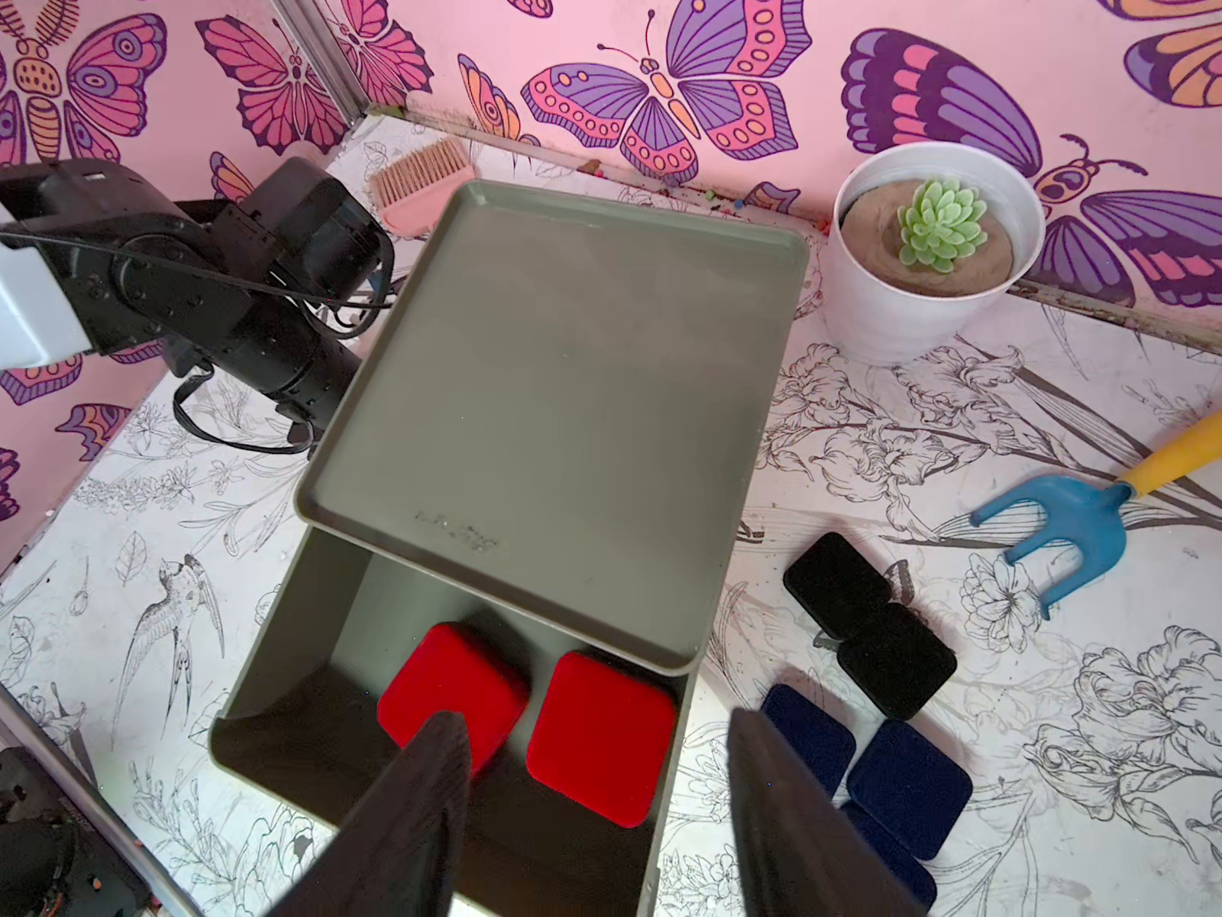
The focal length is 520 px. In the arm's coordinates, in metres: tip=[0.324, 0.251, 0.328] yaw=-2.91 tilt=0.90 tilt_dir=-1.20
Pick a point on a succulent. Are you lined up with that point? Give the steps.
Succulent: at (941, 231)
Spot straight below the gripper: (653, 718)
Error right in the image ≈ 0.197 m
Error up in the image ≈ 0.274 m
Image right, in the arm's axes = (cos(yaw), sin(yaw)) = (cos(-2.91), sin(-2.91)) = (-0.973, -0.230)
Image up, in the arm's axes = (-sin(yaw), cos(yaw)) = (0.230, -0.973)
Move = error right × image right + error up × image up = 0.197 × (-0.973, -0.230) + 0.274 × (0.230, -0.973) = (-0.129, -0.312) m
Target = tip + move = (0.324, 0.251) + (-0.129, -0.312) = (0.195, -0.061) m
Distance to move = √((-0.129)² + (-0.312)²) = 0.338 m
Lined up (within 0.02 m)? 0.338 ≥ 0.02, so no
